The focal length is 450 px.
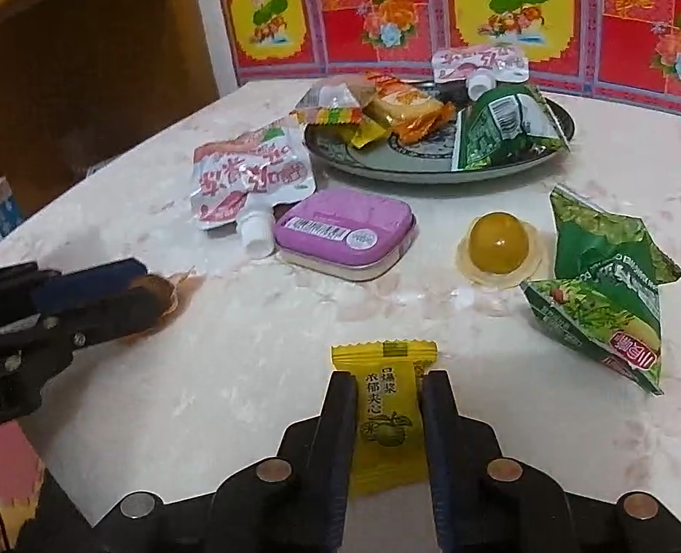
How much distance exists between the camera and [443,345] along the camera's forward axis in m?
0.15

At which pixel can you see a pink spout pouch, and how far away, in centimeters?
(245, 169), 22.7 centimeters

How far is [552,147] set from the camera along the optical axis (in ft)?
0.69

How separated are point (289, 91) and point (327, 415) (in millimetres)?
420

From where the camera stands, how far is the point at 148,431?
146 mm

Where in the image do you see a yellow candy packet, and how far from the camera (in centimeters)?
(384, 406), 12.1 centimeters

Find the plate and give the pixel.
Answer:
(391,159)

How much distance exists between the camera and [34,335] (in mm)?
138

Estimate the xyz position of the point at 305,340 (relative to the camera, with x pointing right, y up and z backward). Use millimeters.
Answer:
(-13, -24, -169)

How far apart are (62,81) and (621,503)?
3.133 feet

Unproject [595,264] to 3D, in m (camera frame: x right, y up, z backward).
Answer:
(0.084, 0.004, -0.131)

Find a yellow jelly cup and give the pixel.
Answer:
(501, 241)

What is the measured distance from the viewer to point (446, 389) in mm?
109

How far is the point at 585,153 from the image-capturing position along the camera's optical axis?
0.25 metres

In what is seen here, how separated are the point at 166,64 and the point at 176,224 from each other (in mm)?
434

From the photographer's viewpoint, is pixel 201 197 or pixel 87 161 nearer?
pixel 201 197

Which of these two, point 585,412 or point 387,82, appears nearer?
point 585,412

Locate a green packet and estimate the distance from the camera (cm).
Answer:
(601, 282), 12.4 cm

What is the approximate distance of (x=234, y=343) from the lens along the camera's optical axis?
0.570 feet

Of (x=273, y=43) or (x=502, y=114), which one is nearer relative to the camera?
(x=502, y=114)

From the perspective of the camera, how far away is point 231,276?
0.21 meters

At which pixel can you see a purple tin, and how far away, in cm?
[344,229], 19.0 cm

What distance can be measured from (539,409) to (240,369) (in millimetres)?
106
